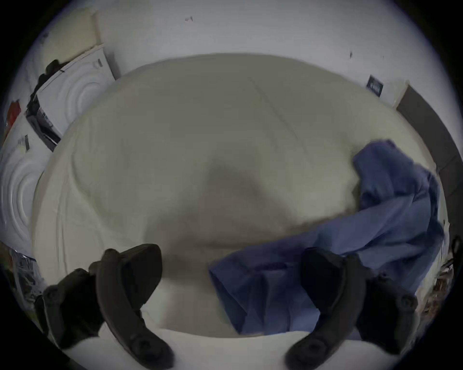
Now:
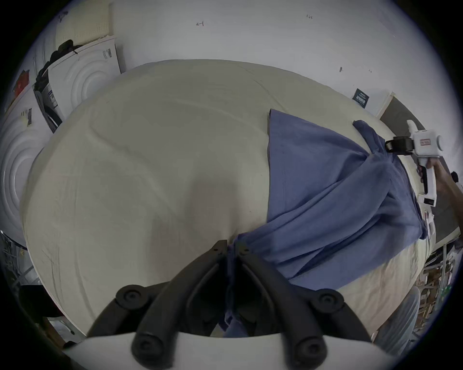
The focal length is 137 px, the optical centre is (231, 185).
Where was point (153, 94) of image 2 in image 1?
[124, 104]
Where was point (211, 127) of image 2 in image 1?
[164, 151]
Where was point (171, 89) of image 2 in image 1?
[143, 94]
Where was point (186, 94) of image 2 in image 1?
[153, 100]
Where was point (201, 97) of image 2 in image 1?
[167, 101]
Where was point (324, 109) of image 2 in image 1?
[338, 97]
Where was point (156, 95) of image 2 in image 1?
[125, 106]
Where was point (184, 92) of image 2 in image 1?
[153, 96]
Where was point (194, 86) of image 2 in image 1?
[167, 86]
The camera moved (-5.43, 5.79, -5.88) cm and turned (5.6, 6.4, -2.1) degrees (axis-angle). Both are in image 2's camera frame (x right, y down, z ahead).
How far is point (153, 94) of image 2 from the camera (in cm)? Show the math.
Same point in image 1: (124, 104)
Lens distortion: too large to triangulate
Depth ~ 24.6 cm
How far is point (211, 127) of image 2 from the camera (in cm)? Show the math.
Same point in image 1: (164, 151)
Lens distortion: too large to triangulate
Depth ~ 18.2 cm
